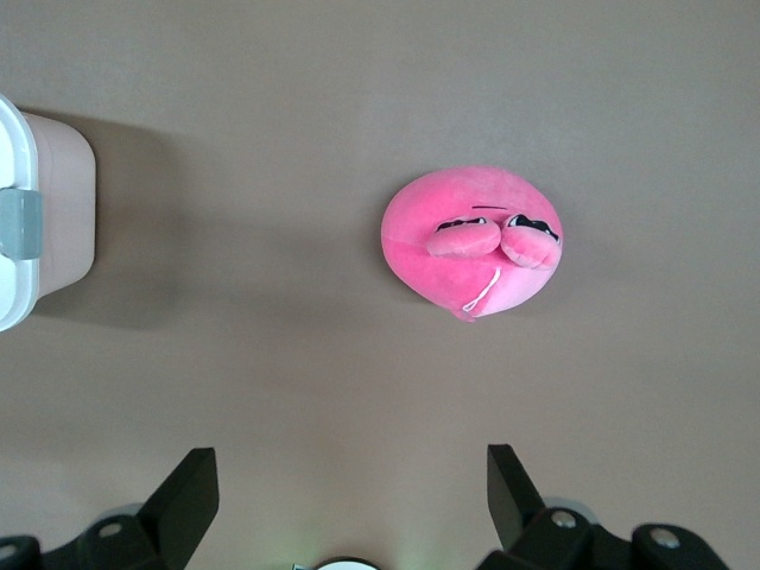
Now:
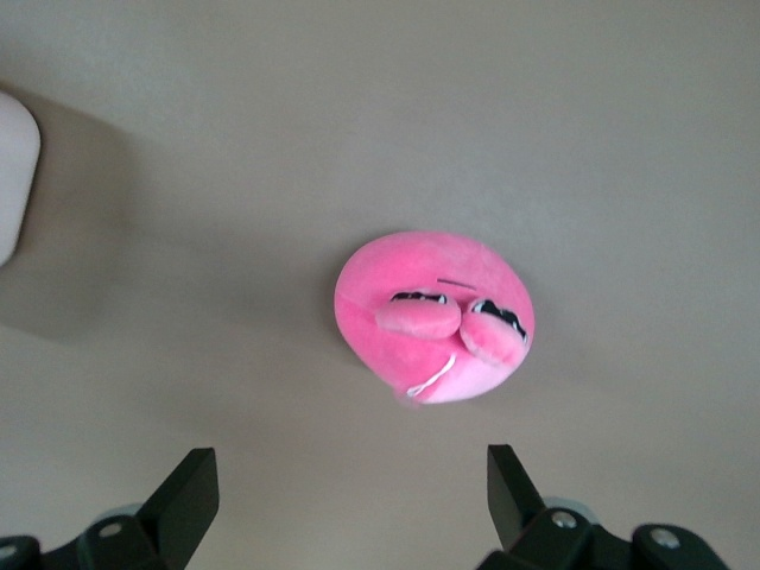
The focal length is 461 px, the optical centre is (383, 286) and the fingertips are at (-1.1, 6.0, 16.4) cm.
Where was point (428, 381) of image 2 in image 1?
[479, 295]
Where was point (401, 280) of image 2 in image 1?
[441, 213]
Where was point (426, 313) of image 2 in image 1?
[472, 234]
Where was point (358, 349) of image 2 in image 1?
[411, 283]
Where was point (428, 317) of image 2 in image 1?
[473, 237]
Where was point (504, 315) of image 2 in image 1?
[536, 224]
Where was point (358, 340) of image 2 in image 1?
[411, 274]
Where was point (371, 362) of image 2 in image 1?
[425, 291]
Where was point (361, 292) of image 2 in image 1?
[407, 231]
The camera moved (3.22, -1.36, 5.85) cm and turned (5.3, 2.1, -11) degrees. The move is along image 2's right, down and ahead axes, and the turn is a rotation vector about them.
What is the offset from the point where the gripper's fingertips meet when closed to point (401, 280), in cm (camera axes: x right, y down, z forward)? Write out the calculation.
In image 1: (441, 213)
Lens distortion: small
With the camera's turn undone = (441, 213) rotated by (-5.3, -2.1, 11) degrees = (432, 267)
Shift in x = 432 - 401 = 31 px
Pixels from centre = 432 - 383 = 49 px
Depth = (focal length * move right - pixels from centre * move ahead) / shift = (461 * 3.22 - 49 * 5.85) / 31 = (1484.42 - 286.65) / 31 = 1197.77 / 31 = 38.6 cm
Right of the camera = (x - centre x) * depth / focal length = (401 - 383) * 38.6 / 461 = 1.5 cm
Down from the camera = (y - centre y) * depth / focal length = (280 - 286) * 38.6 / 461 = -0.5 cm
Offset = (right, down, depth) - fingertips = (1.5, -0.5, 38.6) - (-1.1, 6.0, 16.4) = (2.6, -6.5, 22.2) cm
Would closing now pinch that exact spot? no
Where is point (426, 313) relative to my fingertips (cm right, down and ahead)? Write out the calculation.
In image 1: (472, 234)
Lens distortion: small
With the camera's turn undone = (472, 234) rotated by (-5.3, -2.1, 11) degrees = (458, 293)
Shift in x = 458 - 426 = 32 px
Pixels from centre = 458 - 383 = 75 px
Depth = (focal length * move right - pixels from centre * move ahead) / shift = (461 * 3.22 - 75 * 5.85) / 32 = (1484.42 - 438.75) / 32 = 1045.67 / 32 = 32.7 cm
Right of the camera = (x - centre x) * depth / focal length = (426 - 383) * 32.7 / 461 = 3.1 cm
Down from the camera = (y - centre y) * depth / focal length = (313 - 286) * 32.7 / 461 = 1.9 cm
Offset = (right, down, depth) - fingertips = (3.1, 1.9, 32.7) - (-1.1, 6.0, 16.4) = (4.2, -4.1, 16.3) cm
Would closing now pinch that exact spot? no
